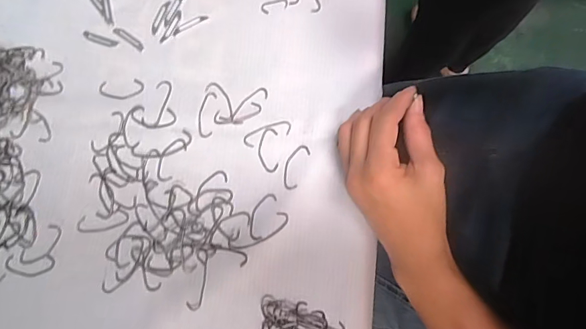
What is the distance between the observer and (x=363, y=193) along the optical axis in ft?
0.93

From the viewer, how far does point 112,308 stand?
0.31m

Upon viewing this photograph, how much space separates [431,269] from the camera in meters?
0.29

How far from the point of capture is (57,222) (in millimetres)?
328

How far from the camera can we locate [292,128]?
345mm

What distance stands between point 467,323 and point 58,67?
1.263 ft

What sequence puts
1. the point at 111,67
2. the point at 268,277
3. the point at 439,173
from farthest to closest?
the point at 111,67, the point at 268,277, the point at 439,173

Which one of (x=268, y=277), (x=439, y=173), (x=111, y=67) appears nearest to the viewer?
(x=439, y=173)

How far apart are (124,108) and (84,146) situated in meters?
0.05

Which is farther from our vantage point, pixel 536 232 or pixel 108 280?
pixel 536 232

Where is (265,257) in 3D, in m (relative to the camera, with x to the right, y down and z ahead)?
(-0.022, 0.074, 0.322)

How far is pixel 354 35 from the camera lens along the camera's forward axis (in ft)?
1.18

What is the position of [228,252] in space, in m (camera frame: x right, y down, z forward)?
(-0.051, 0.070, 0.323)

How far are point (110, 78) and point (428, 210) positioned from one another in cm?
28.4

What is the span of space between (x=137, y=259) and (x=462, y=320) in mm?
247

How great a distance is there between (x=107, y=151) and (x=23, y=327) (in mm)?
151

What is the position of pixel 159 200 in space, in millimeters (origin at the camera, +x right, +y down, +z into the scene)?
(-110, 29, 332)

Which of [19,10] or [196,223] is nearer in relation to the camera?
[196,223]

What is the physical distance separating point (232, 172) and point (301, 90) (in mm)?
92

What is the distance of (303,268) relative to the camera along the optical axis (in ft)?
1.05

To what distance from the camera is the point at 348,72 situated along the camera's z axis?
1.161 ft

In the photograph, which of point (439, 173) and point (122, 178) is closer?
point (439, 173)

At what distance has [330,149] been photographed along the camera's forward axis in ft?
1.11
